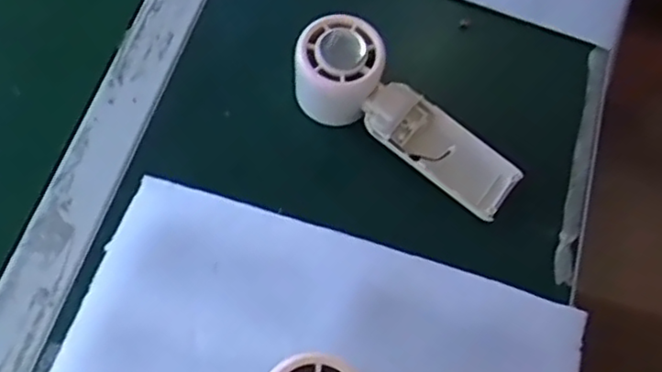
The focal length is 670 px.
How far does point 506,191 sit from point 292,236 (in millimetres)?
146

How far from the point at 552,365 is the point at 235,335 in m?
0.18

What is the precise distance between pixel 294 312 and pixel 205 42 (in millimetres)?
210

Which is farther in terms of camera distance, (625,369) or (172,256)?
(625,369)

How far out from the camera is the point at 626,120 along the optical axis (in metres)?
0.70

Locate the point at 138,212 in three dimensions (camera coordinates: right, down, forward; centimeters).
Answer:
(-11.5, 1.6, 39.9)

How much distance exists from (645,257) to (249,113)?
1.842ft

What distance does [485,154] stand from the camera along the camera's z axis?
17.28 inches

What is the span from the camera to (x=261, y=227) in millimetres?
400

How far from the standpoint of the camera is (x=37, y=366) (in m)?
0.39

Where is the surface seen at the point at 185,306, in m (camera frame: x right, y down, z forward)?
(-0.083, 0.069, 0.382)

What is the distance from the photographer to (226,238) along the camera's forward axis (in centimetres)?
39.6

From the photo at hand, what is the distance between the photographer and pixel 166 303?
382 millimetres

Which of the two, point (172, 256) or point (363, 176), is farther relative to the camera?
point (363, 176)

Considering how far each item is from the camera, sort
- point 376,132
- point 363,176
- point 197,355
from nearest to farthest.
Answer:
point 197,355 < point 376,132 < point 363,176

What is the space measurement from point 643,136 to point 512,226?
0.34 metres

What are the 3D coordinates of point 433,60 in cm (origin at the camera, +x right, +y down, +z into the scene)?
(7.6, -9.4, 49.5)

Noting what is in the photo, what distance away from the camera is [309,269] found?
39.2 cm

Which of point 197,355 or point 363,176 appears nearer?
point 197,355

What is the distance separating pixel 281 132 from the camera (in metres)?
0.47

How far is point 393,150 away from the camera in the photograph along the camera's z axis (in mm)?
435

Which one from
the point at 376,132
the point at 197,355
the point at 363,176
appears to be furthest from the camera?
the point at 363,176
